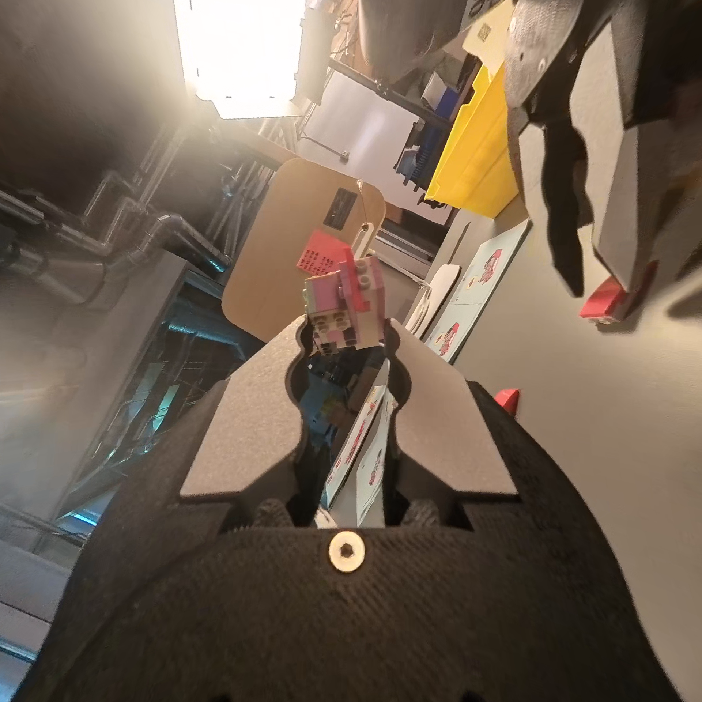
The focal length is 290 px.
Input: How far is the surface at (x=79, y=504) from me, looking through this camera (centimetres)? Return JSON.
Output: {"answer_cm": 361.3}
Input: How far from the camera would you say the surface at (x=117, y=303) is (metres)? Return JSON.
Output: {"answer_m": 2.718}
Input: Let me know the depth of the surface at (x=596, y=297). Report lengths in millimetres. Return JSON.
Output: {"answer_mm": 155}
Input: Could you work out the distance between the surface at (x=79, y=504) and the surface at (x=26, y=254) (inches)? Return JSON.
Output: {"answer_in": 128.1}
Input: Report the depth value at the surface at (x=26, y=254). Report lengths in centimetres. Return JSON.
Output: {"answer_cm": 192.8}
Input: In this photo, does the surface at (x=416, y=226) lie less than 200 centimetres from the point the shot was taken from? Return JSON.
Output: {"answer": false}
